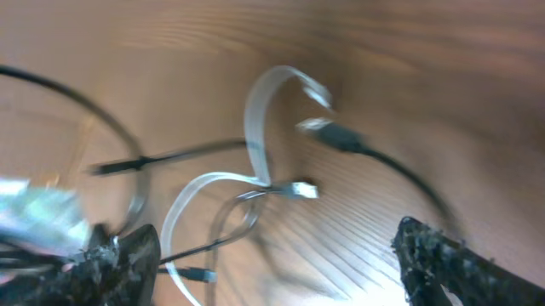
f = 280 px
Q1. For this image, determine the depth of the point at (377, 259). Use centimetres.
A1. 19.8

Q2. depth check: the point at (393, 256) vs the point at (199, 269), which is farther
A2. point at (199, 269)

Q3. What depth would a depth sensor at the camera report for the point at (391, 83)? Use centimetres.
A3. 21.6

Q4. Which of these is closer to the viewer: the point at (241, 116) or the point at (163, 81)?
A4. point at (241, 116)

Q5. If I'm looking through this camera, how far away is the point at (473, 189)? Use centimetres.
A5. 16.8

Q6. What is the Euclidean distance between the point at (473, 189) and the point at (163, 81)? Use centimetres.
A6. 49.7

Q7. Tell me how far it is between the point at (199, 269) and the point at (241, 116). Use centimetres.
A7. 19.2

